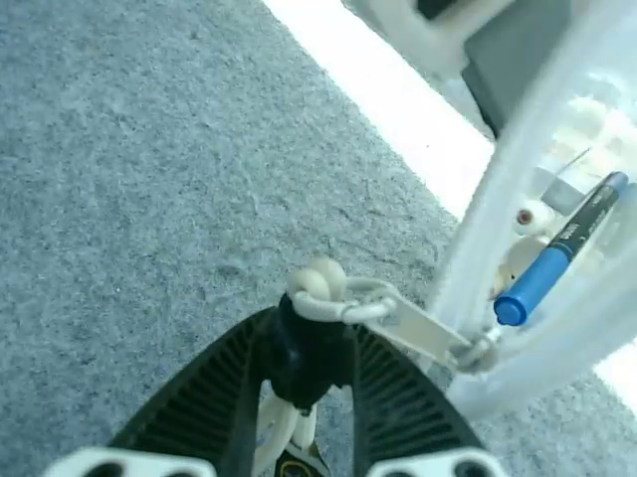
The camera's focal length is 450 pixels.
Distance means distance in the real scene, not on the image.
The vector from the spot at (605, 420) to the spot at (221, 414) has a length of 0.244 metres.
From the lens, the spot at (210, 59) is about 0.321 metres away.
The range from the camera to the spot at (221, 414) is 0.087 metres.
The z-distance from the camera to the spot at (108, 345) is 0.207 metres.
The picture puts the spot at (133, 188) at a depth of 0.252 metres.
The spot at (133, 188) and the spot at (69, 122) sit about 0.060 metres from each other.
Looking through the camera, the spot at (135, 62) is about 0.303 metres away.
